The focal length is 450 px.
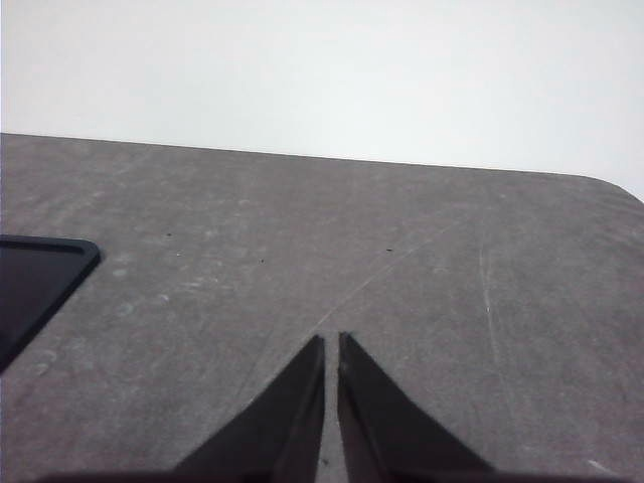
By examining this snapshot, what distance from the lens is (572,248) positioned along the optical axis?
510mm

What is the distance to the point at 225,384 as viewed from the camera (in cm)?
29.7

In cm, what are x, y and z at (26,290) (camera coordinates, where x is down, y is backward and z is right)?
(4.0, -36.2, -24.1)

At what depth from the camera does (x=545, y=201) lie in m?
0.632

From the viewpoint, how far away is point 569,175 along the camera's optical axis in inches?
28.92

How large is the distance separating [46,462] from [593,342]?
38.1 centimetres

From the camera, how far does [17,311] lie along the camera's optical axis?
339mm

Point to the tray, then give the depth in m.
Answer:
[35,277], 0.379 m

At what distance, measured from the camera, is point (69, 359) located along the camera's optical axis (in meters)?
0.305

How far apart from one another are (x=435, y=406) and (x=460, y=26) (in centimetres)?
53.4

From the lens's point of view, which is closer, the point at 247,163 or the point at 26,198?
the point at 26,198

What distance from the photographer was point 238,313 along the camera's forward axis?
36.2cm

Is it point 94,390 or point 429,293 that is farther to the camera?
point 429,293

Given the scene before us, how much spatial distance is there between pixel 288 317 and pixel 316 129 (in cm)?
41.1

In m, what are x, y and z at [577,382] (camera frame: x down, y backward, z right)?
(0.101, -0.323, 0.174)

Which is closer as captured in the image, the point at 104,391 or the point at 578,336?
the point at 104,391

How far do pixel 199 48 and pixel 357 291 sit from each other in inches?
17.96

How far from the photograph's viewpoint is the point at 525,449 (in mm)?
271
